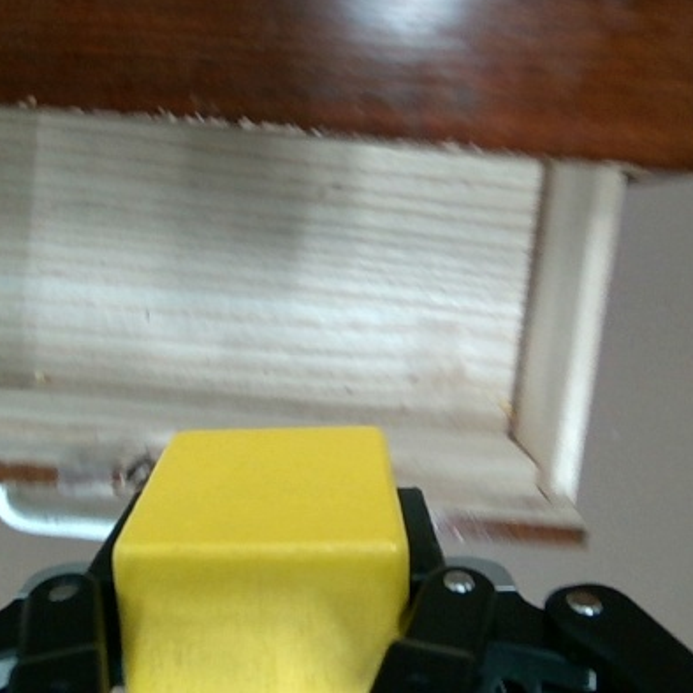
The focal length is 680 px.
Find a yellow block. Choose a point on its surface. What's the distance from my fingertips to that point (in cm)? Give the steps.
Where the fingertips would meet: at (277, 521), depth ≈ 16.4 cm
Yellow block: at (261, 547), depth ≈ 11.2 cm
Forward = object depth - fingertip depth = 11.2 - 16.4 = -5.2 cm
Right of the fingertips ≈ 0.1 cm
Down from the fingertips ≈ -1.5 cm
Total distance = √(forward² + right² + down²) = √((-5.2)² + 0.1² + (-1.5)²) = 5.4 cm
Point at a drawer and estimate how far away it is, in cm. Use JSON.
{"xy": [30, 292], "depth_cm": 31.2}
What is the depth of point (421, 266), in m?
0.318
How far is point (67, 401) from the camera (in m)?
0.304
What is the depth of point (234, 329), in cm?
31.7
